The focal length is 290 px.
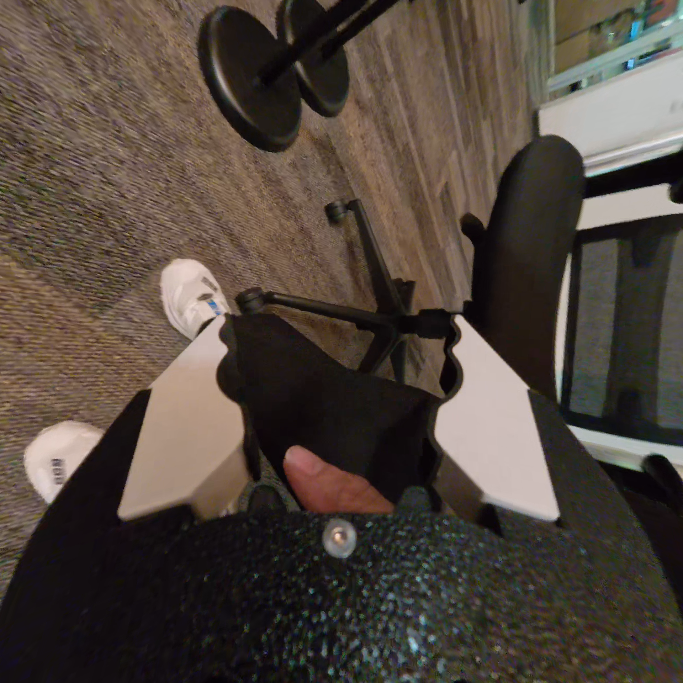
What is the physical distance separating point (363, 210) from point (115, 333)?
2.065 ft

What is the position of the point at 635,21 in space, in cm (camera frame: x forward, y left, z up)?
(322.2, -330.6, 360.2)

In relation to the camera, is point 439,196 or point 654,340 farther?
point 439,196

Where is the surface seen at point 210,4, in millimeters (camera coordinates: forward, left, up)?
(550, 251, 647)

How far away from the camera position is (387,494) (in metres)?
0.185

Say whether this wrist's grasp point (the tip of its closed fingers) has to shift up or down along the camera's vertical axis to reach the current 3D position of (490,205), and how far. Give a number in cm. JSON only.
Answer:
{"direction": "up", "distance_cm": 95.2}

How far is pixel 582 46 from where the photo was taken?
136.77 inches

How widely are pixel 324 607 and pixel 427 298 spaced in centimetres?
140.5

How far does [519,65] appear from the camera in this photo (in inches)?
94.60

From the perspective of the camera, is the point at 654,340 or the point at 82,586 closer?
the point at 82,586

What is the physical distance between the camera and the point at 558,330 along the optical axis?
721mm

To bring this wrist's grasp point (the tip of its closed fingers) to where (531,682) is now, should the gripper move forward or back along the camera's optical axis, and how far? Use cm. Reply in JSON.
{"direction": "back", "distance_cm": 11.6}

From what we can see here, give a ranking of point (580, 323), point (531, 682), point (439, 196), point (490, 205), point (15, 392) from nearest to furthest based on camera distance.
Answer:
point (531, 682), point (15, 392), point (580, 323), point (439, 196), point (490, 205)

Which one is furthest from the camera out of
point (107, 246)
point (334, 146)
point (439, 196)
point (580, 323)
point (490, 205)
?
point (490, 205)

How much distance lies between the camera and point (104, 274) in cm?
45.4

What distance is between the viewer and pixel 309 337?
2.625 ft

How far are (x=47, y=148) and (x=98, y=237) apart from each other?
12.0 cm

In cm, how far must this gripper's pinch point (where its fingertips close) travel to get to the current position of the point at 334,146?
87.4

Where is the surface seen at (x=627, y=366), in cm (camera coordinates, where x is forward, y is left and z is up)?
(63.3, -63.2, -5.5)

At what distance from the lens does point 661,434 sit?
59.5cm

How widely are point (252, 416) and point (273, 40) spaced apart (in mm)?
812

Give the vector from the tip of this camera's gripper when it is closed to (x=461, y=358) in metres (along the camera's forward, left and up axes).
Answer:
(-0.052, -0.042, -0.020)

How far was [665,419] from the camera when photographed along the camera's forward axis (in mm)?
593

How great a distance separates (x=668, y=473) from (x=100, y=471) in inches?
29.43

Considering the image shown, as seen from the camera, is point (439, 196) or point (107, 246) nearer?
point (107, 246)

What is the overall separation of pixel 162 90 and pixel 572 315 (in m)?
0.967

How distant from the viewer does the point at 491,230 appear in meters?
0.376
